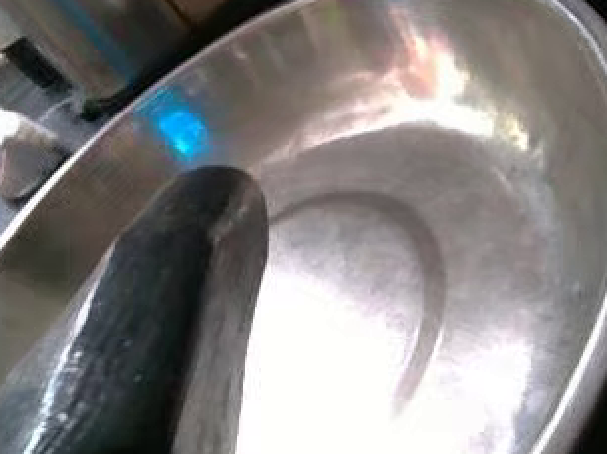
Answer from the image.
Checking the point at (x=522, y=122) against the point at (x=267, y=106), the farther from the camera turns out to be the point at (x=267, y=106).
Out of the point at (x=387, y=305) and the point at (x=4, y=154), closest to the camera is the point at (x=387, y=305).
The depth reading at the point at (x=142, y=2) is 29 cm.
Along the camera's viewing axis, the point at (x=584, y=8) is 13 cm out.
